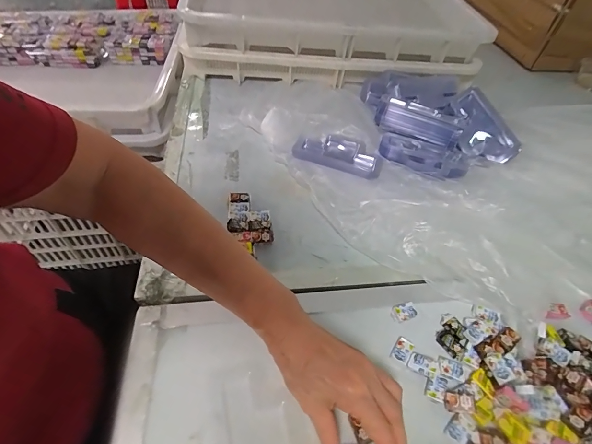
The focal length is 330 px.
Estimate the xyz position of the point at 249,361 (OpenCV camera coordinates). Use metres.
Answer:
(-0.046, 0.137, 0.329)

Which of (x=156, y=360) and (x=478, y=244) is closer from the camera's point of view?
(x=156, y=360)

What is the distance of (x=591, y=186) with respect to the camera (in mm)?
455

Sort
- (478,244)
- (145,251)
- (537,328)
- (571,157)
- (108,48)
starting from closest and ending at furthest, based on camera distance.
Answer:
(145,251), (537,328), (478,244), (571,157), (108,48)

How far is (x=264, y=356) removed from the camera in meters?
0.333

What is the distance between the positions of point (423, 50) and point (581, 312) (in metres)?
0.520

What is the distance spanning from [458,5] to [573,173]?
1.576 feet

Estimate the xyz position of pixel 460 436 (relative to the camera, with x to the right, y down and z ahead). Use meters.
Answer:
(0.148, 0.194, 0.297)

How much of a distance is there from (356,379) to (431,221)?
0.717 ft

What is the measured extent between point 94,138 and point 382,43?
562 mm

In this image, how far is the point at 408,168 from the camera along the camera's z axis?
50.5cm

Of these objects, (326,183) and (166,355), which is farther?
(326,183)

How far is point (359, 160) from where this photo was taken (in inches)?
20.90

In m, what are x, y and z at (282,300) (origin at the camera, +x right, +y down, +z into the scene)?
(-0.012, 0.070, 0.294)

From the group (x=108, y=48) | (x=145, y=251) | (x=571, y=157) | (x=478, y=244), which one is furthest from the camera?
(x=108, y=48)

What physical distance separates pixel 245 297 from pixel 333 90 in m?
0.536

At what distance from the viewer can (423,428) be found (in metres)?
0.306

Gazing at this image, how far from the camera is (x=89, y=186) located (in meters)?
0.269

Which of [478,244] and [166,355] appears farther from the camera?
[478,244]

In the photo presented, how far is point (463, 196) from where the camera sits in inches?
18.29

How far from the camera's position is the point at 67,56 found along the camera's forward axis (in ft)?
2.403

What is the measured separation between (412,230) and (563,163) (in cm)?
29.4

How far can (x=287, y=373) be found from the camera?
27.3 cm
